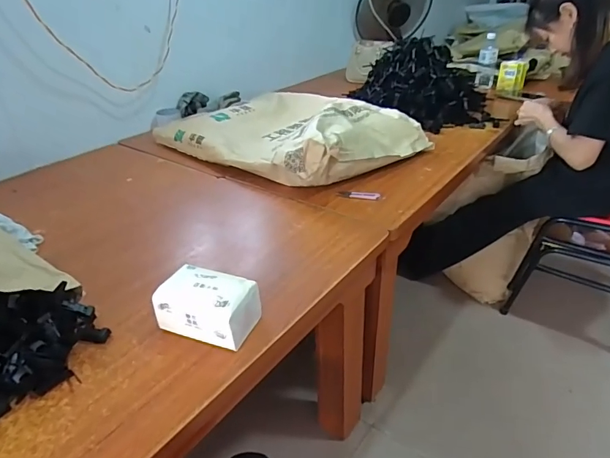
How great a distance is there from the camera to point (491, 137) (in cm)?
126.3

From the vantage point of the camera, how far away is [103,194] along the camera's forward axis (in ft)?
3.554

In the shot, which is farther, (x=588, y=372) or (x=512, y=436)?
(x=588, y=372)

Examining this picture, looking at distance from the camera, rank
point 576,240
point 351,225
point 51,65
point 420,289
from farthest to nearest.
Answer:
point 420,289 > point 576,240 > point 51,65 > point 351,225

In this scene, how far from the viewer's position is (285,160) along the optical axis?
97.0cm

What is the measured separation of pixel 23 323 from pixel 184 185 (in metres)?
0.567

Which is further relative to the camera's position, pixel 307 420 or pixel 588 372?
pixel 588 372

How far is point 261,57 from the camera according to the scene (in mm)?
1727

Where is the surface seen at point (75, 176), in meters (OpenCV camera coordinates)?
(-0.623, -0.142, 1.157)

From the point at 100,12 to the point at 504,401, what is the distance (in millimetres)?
1514

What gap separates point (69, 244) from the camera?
0.864m

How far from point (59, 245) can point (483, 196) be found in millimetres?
1259

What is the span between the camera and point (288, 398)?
3.550 feet

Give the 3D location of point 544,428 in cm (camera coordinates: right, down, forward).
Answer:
(60.1, 50.1, 107.4)

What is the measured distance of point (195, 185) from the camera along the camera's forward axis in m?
1.093

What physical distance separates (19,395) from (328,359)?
60.8cm

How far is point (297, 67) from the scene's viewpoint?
1.893 m

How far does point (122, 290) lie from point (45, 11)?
787 mm

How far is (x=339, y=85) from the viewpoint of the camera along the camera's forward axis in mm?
1931

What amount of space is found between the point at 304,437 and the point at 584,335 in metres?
0.985

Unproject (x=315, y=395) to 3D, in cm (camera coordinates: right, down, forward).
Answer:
(2.6, 43.0, 110.2)

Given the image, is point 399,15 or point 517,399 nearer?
point 517,399

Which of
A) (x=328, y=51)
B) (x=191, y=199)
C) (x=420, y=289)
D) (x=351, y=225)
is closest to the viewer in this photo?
(x=351, y=225)
